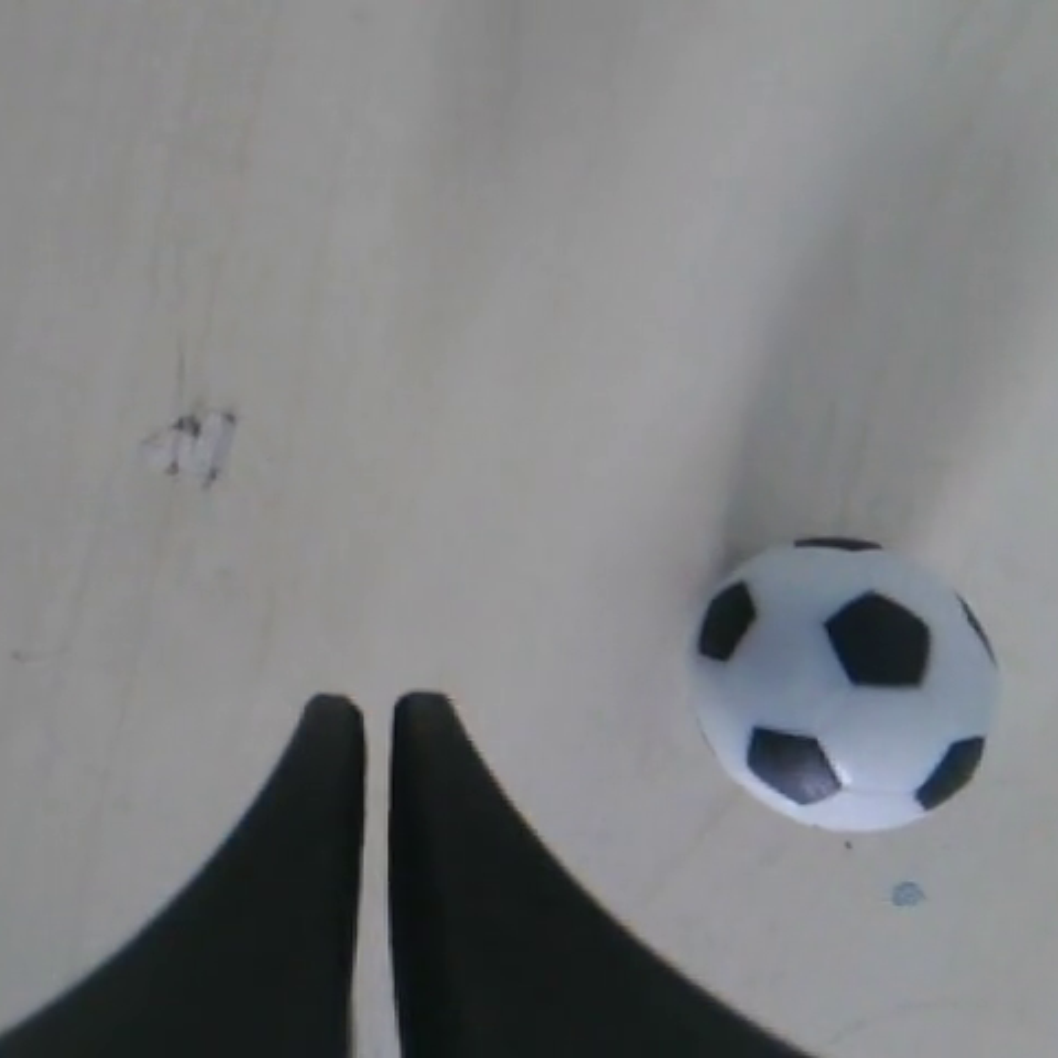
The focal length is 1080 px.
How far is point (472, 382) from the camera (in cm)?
14.3
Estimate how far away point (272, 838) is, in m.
0.085
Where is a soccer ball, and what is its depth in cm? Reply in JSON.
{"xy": [847, 686], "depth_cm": 12.2}
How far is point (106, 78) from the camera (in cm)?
13.2
